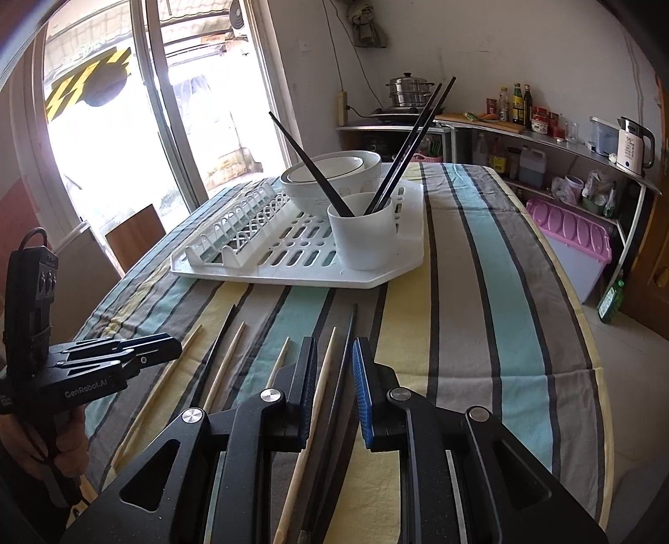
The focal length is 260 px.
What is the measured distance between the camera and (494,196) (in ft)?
1.21

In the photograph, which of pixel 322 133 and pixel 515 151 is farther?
pixel 322 133

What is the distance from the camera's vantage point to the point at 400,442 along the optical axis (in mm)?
66

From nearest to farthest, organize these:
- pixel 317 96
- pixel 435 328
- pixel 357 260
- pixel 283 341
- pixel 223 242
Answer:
pixel 435 328, pixel 283 341, pixel 357 260, pixel 223 242, pixel 317 96

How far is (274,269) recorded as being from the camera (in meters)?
0.30

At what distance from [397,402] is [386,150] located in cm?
163.1

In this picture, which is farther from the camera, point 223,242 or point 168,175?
point 168,175

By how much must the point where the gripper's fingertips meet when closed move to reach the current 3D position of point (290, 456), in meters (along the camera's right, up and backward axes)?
(-0.030, -0.086, -0.018)

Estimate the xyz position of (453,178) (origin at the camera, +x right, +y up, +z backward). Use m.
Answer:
(0.244, 0.205, -0.449)

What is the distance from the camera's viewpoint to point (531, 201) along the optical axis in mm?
1055

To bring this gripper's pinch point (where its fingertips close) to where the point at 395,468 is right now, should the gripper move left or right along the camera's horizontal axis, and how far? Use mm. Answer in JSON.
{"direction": "right", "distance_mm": 39}

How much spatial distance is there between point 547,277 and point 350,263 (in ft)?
0.76

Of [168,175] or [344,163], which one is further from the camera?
[168,175]

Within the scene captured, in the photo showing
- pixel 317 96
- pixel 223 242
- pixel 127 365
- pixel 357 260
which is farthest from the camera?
pixel 317 96

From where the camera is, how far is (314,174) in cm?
26.9

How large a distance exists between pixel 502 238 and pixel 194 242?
494 millimetres

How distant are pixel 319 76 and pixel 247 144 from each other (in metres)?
1.40

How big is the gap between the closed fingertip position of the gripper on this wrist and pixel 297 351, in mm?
97

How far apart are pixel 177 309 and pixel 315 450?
10.09 inches

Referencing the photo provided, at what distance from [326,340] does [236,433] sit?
0.539ft

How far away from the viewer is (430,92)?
43.19 inches

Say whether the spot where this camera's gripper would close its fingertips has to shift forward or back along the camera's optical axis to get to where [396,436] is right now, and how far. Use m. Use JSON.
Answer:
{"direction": "back", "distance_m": 0.064}

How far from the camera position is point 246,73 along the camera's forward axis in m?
1.80

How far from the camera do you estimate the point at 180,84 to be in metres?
1.60

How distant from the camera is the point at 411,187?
408mm

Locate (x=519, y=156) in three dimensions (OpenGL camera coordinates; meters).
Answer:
(1.026, 0.682, -1.008)

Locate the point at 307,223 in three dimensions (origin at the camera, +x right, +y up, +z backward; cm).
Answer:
(-3.9, 8.8, -38.9)
